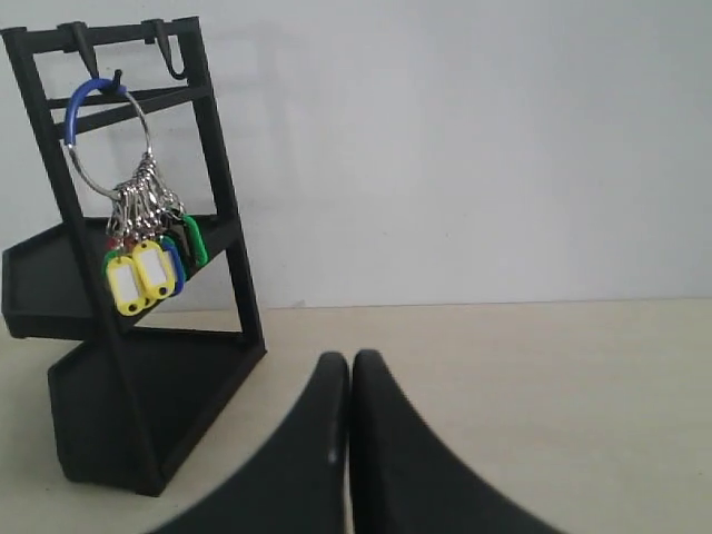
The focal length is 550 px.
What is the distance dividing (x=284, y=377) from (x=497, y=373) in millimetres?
238

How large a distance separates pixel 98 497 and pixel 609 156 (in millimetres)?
626

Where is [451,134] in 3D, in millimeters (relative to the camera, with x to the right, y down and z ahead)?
(114, -130, 645)

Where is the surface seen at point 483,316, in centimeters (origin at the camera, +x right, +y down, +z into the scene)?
(16.5, 9.2, 70.4)

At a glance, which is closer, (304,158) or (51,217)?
(304,158)

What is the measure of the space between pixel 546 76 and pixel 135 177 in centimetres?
43.8

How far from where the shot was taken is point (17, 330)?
0.450 m

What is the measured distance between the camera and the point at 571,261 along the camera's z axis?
690mm

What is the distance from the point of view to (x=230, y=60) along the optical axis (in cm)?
65.0

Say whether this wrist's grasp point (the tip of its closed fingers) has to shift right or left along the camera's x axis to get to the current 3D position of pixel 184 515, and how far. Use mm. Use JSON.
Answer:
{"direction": "left", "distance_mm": 18}

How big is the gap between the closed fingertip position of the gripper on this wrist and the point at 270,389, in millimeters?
518

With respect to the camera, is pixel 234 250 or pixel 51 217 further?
pixel 51 217

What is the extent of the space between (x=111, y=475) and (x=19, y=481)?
104 mm

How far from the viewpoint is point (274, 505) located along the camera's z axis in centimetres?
6.3

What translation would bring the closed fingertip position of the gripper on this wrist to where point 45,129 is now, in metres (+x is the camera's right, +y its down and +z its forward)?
(-0.203, -0.108, 0.244)

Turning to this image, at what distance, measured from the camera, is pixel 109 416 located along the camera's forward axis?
0.576 meters

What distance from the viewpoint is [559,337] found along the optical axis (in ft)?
2.098

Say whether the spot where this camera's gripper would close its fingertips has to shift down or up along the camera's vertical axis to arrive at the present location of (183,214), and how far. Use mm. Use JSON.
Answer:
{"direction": "up", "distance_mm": 58}

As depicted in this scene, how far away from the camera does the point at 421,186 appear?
67.8cm

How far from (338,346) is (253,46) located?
372 mm

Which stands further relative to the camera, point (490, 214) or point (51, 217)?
point (51, 217)

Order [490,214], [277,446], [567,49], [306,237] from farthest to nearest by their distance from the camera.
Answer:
[306,237]
[490,214]
[567,49]
[277,446]

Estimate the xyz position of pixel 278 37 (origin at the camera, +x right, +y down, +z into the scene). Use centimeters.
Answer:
(-8.7, -23.7, 63.0)

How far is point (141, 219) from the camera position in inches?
17.32

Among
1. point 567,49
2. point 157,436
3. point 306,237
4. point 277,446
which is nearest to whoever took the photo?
point 277,446

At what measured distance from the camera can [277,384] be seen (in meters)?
0.620
